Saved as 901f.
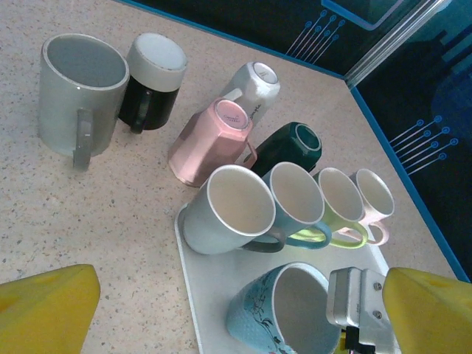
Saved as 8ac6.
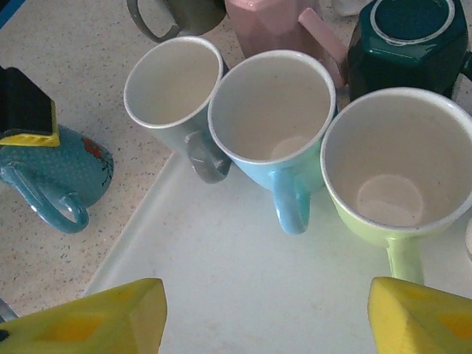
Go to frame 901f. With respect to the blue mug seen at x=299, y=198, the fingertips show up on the left side of the frame.
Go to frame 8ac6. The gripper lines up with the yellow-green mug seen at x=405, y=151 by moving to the right.
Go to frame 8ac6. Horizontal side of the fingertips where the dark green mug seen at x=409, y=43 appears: right
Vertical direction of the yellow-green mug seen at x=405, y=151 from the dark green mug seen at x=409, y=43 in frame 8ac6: down
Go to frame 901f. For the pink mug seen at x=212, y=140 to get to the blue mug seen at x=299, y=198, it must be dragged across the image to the right.
